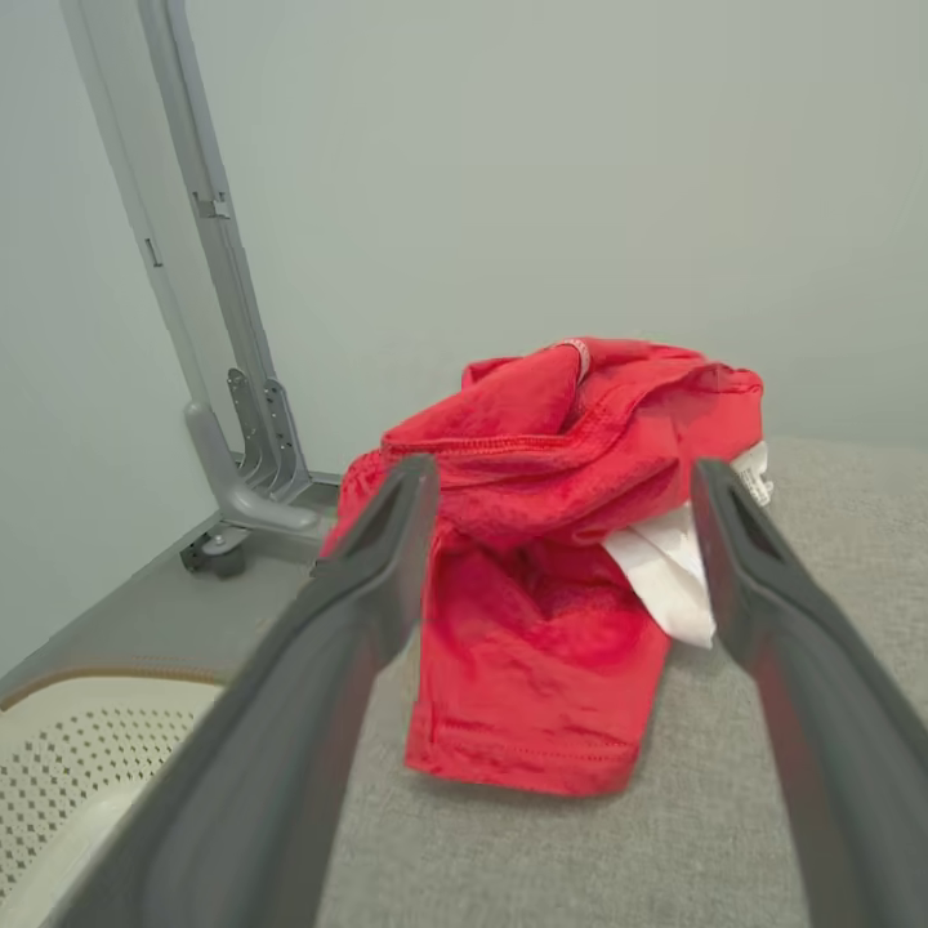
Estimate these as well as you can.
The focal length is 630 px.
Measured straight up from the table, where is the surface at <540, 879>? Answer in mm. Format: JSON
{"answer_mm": 0}
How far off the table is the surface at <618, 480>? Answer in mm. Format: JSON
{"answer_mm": 88}
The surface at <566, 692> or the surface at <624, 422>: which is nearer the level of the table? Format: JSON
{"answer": "surface at <566, 692>"}
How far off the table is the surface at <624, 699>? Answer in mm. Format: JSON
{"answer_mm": 25}
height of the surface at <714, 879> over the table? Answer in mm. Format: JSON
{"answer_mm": 0}
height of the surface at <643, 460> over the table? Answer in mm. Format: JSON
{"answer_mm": 92}
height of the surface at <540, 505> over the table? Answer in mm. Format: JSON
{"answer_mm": 88}
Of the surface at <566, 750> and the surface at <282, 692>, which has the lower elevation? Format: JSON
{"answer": "surface at <566, 750>"}
